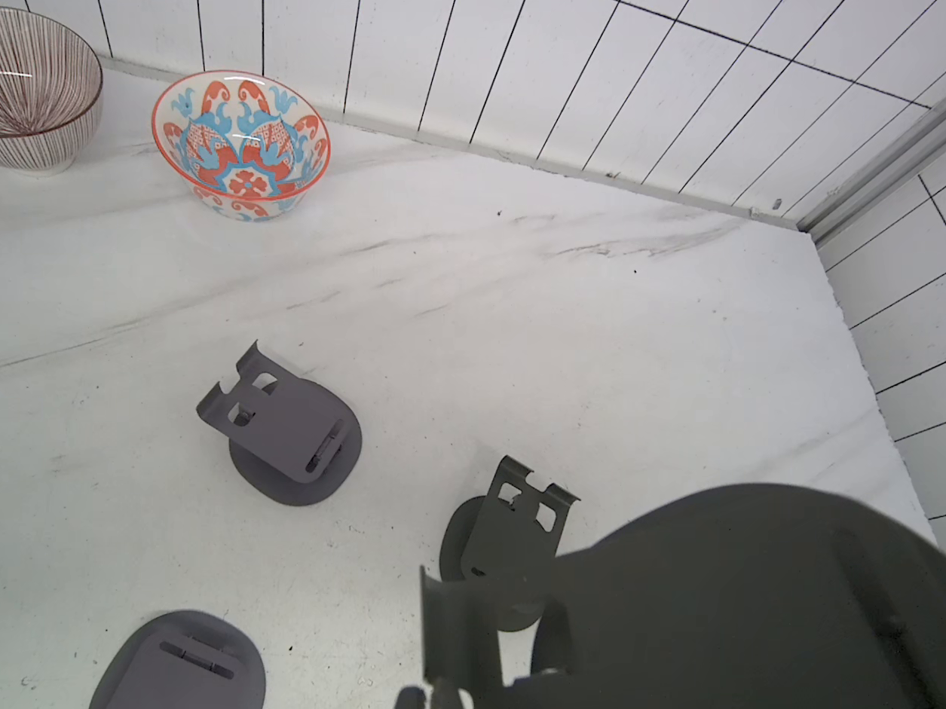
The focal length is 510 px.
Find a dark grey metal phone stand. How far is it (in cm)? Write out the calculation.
Pixel: (289, 423)
Endpoints: (233, 388), (341, 481)
Size in the image = sqrt((341 - 233)**2 + (481 - 388)**2) = 143 px
Physical size ~ 9.0 cm
Distance from the camera = focal length * physical size / size in the image = 510 * 9.0 / 143 = 32.1 cm
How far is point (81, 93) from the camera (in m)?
0.351
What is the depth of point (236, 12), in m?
0.427
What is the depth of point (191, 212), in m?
0.384
